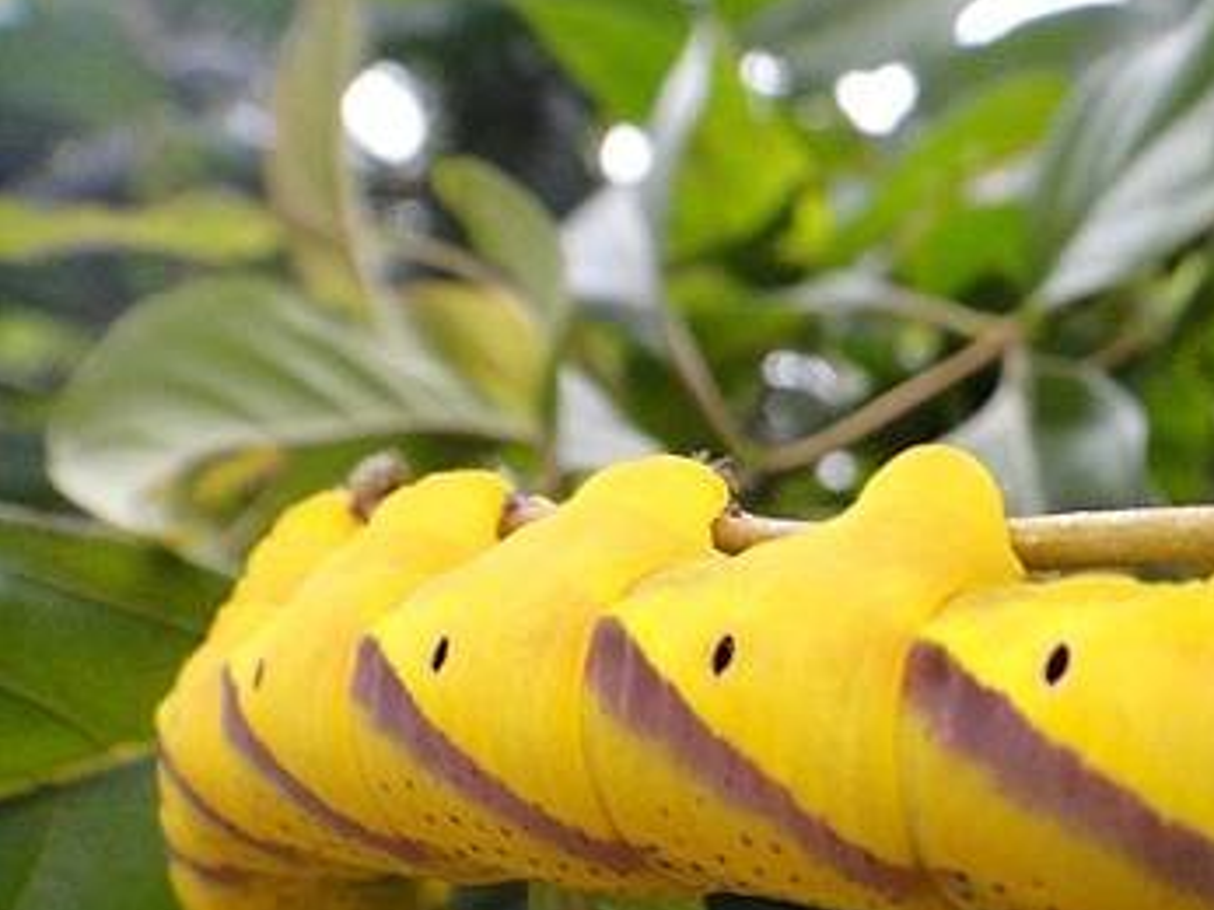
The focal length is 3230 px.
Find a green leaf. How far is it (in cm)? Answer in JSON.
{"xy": [239, 397], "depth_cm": 28.7}
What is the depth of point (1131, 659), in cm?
14.9
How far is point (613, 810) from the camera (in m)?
0.170
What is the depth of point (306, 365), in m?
0.292
